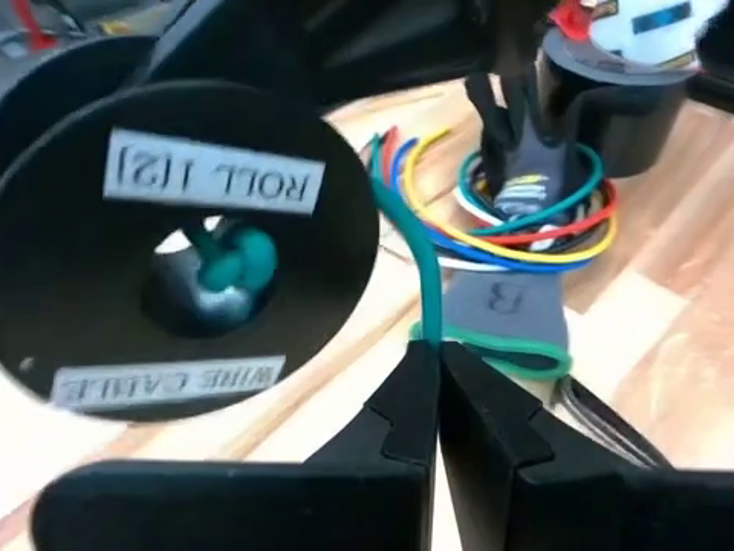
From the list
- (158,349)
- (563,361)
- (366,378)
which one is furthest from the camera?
(366,378)

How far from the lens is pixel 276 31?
0.091 meters

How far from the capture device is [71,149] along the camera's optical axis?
6.6 centimetres

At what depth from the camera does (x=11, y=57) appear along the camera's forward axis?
253.6 centimetres

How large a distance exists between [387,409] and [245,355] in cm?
3.9

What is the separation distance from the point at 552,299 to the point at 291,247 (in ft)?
0.707

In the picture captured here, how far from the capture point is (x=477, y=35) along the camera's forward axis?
0.327 ft

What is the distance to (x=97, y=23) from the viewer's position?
2743mm

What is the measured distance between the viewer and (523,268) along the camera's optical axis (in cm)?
28.6

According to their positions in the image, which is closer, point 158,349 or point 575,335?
point 158,349

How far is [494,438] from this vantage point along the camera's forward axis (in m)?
0.063

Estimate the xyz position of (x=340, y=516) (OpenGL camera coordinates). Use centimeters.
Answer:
(-0.2, -1.7, -3.5)

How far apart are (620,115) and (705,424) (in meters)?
0.189

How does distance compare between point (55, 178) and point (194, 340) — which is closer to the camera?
point (55, 178)

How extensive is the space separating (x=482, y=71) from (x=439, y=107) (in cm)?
34.4

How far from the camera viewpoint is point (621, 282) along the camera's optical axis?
0.297 meters

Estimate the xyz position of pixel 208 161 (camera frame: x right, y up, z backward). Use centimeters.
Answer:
(-2.4, 1.7, -7.6)
